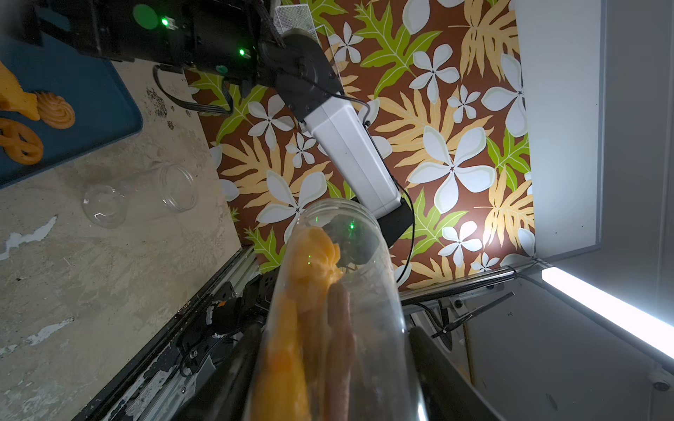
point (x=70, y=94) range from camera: 32 cm
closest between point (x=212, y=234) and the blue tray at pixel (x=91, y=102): the blue tray at pixel (x=91, y=102)
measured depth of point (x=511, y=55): 68 cm
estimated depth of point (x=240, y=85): 24 cm
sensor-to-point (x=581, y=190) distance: 79 cm
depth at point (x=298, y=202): 77 cm
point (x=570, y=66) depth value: 70 cm
